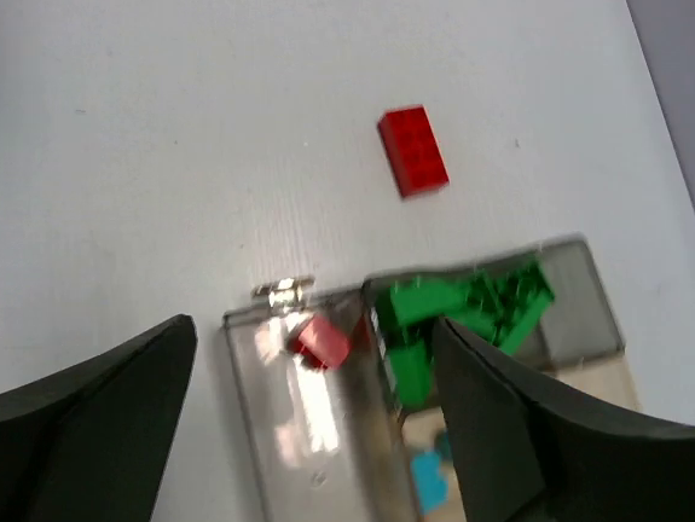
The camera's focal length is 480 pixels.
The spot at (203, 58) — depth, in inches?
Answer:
13.6 inches
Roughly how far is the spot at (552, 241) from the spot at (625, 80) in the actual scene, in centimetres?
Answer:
18.6 centimetres
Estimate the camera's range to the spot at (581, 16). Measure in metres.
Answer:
0.450 metres
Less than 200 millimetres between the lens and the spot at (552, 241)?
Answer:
Nope
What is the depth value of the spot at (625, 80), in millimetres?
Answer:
445 millimetres
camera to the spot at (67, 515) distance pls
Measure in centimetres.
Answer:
7.7 centimetres
